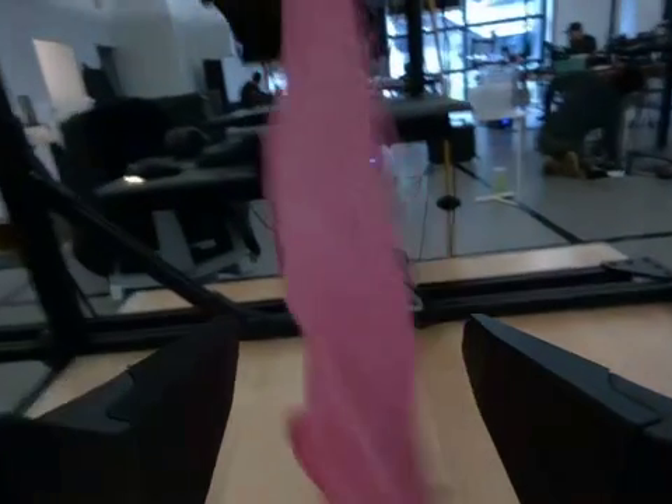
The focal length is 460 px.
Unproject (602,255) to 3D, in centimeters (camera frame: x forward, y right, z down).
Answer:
(65.5, 37.2, 0.5)

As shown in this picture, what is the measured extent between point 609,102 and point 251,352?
4550 millimetres

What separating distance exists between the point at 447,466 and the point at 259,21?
0.342 meters

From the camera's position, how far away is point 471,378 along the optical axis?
103 millimetres

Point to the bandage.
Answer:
(345, 282)

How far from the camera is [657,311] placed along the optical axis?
1.708 ft

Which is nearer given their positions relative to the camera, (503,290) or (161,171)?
(503,290)

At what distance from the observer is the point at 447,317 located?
1.794ft

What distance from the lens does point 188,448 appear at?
0.074 metres

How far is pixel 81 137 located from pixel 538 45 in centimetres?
479.8

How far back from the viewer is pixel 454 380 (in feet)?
1.467

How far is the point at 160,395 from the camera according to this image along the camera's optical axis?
63 mm

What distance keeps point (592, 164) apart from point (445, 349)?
13.698 ft

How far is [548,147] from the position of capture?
14.202 feet

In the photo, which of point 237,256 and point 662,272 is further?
point 237,256

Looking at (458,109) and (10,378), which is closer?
(10,378)

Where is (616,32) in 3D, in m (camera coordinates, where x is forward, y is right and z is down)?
(4.571, 2.731, -2.139)

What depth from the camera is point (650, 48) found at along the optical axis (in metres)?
3.793
